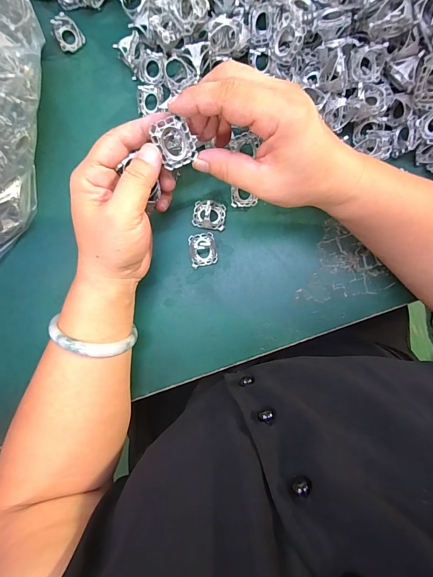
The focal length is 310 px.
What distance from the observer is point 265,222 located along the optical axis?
30.0 centimetres

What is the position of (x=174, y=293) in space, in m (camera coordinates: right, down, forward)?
(-0.041, 0.004, 0.300)

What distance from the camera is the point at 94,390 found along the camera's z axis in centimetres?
23.7

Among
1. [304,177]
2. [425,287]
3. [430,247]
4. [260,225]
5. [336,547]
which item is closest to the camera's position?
[336,547]

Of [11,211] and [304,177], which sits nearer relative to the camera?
[304,177]

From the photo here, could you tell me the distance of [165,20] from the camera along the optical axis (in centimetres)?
27.7

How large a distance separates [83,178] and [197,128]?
0.085 meters

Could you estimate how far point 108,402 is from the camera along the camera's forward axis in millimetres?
246

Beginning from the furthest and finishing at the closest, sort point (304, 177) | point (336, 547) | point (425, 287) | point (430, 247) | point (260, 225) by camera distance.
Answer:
point (260, 225)
point (425, 287)
point (430, 247)
point (304, 177)
point (336, 547)

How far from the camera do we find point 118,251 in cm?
20.5

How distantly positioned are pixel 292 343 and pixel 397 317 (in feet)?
0.712

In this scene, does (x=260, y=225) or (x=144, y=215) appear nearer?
(x=144, y=215)

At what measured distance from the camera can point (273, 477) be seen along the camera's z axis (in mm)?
168

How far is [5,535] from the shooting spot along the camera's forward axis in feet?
0.689

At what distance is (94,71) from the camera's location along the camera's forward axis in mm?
308

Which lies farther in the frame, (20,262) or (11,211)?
(20,262)

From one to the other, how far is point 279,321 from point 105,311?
159 millimetres

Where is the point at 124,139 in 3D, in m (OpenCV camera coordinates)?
(-0.061, -0.099, 0.206)

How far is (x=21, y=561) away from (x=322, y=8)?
469 mm

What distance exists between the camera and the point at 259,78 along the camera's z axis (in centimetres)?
19.0

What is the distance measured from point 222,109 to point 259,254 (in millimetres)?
142

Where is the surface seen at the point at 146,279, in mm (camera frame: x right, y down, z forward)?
(-68, -9, 301)

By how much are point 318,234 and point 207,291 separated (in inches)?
4.69
